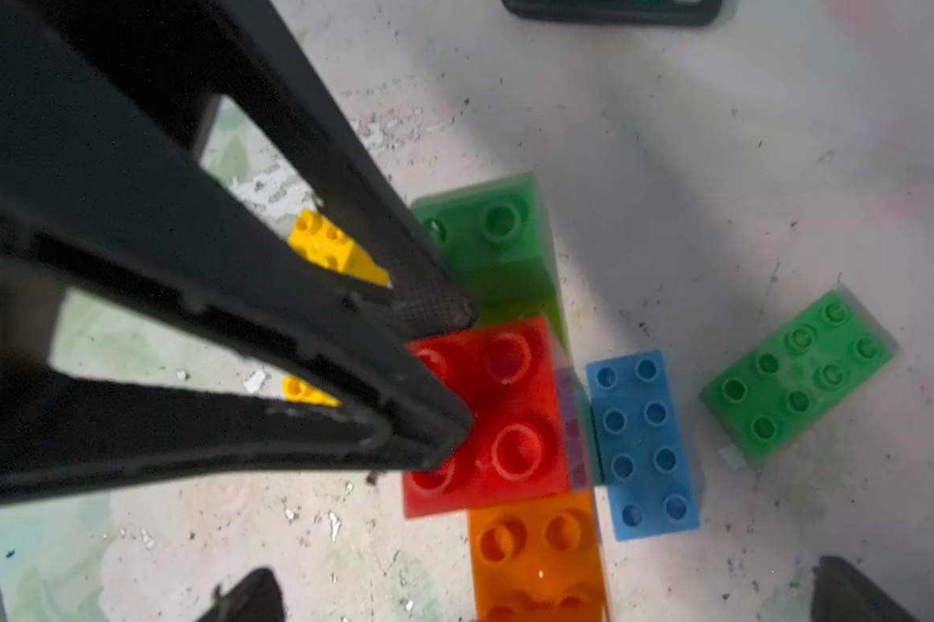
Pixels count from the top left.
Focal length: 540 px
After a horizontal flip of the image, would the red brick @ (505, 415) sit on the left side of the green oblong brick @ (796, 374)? no
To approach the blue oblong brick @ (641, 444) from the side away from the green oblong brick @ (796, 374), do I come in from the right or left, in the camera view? left
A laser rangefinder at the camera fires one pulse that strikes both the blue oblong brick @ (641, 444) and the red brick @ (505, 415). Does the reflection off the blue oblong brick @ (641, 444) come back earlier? no
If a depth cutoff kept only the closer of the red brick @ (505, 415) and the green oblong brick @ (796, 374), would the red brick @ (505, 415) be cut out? no
